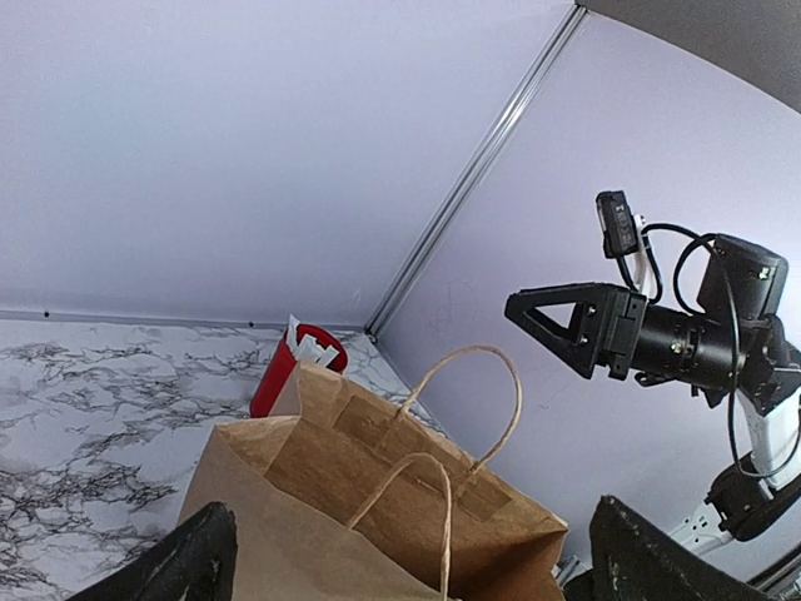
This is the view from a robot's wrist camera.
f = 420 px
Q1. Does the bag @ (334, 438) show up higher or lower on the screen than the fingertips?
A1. higher

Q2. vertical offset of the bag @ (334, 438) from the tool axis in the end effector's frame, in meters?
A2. down: 0.151 m

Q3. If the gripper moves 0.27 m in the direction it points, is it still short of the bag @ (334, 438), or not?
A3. no

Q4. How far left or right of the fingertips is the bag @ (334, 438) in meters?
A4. left: 0.063 m

